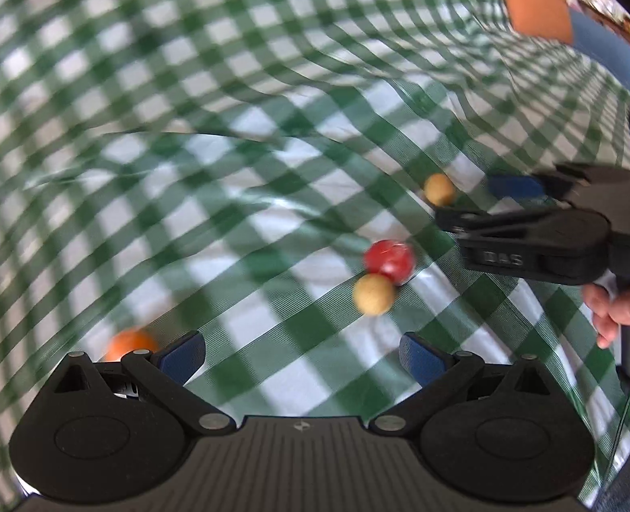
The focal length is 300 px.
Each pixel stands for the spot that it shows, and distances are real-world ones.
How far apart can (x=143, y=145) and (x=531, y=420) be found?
317mm

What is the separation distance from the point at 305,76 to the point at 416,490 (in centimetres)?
37.0

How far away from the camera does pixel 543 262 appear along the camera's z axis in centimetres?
10.9

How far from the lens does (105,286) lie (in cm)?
21.2

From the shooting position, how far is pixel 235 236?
0.23m

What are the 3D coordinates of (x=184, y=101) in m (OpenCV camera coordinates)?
(-0.145, -0.174, 0.280)

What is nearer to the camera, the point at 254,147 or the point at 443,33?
the point at 254,147

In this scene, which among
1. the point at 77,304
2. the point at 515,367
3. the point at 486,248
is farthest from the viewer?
the point at 77,304

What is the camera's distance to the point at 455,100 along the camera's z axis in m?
0.25

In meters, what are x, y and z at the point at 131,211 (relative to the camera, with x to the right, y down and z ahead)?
(-0.176, -0.044, 0.247)

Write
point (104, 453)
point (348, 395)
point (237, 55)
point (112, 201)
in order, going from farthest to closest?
point (237, 55), point (112, 201), point (348, 395), point (104, 453)

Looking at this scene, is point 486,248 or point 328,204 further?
point 328,204

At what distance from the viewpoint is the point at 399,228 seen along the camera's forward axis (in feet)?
0.72

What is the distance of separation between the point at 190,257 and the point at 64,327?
0.15 meters

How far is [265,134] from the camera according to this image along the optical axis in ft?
0.87

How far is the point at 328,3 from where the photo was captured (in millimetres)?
319

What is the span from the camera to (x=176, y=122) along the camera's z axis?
0.844 feet

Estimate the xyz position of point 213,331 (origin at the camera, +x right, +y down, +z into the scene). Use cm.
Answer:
(-6.9, 5.1, 19.1)

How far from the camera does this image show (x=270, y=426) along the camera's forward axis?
2.28 inches

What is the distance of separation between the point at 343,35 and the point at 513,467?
18.57 inches

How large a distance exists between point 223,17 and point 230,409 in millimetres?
411

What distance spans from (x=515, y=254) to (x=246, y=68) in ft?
1.13

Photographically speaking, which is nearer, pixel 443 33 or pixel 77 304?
pixel 77 304
